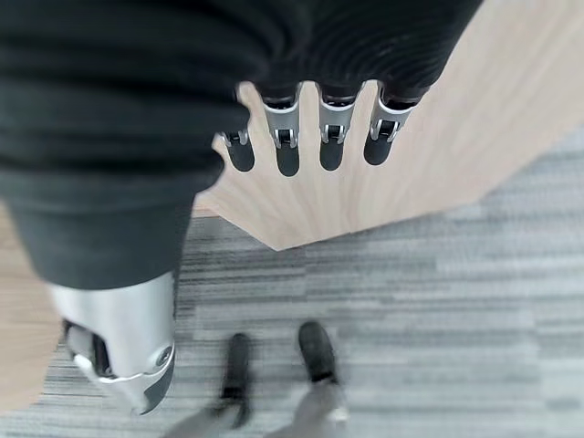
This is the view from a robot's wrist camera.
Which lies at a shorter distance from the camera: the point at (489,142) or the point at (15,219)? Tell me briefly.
Looks like the point at (15,219).
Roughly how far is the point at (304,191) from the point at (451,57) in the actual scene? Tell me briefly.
Looks like 22.0 centimetres.
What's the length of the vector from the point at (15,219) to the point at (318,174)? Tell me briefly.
Estimated: 32.0 centimetres.
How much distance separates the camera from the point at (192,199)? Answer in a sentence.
It's roughly 7.2 centimetres from the lens.
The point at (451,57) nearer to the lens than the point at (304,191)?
yes
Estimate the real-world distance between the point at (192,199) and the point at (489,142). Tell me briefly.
39.8 centimetres or so.
